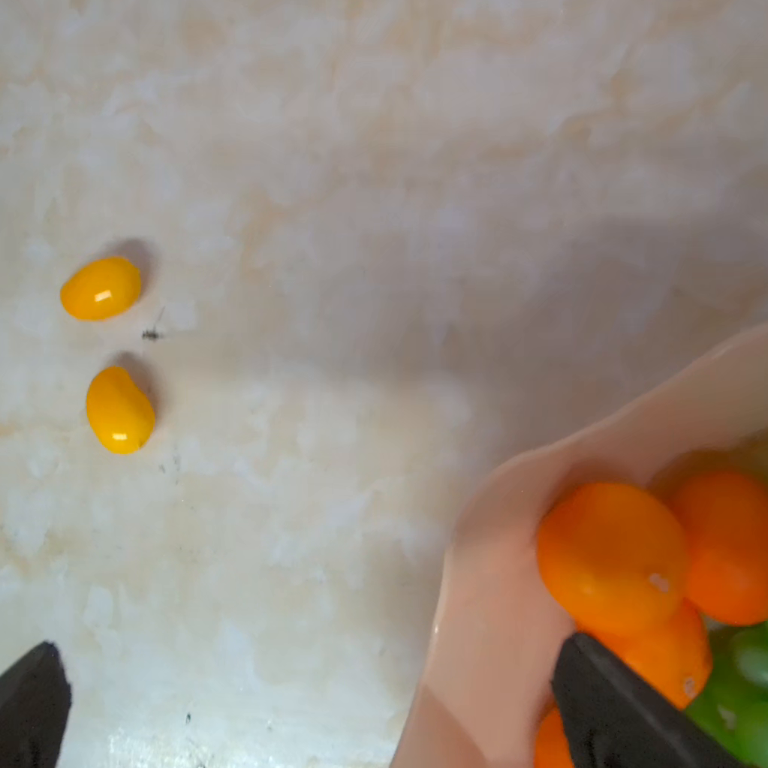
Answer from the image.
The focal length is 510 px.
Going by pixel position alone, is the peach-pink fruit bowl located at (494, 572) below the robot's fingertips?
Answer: No.
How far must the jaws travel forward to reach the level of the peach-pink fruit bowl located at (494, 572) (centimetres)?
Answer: Roughly 6.2 centimetres ahead of the tips.
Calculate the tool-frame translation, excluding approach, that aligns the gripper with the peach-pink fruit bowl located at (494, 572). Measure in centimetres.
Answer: It's 5.9 centimetres to the right and 3.9 centimetres down in the gripper's frame.
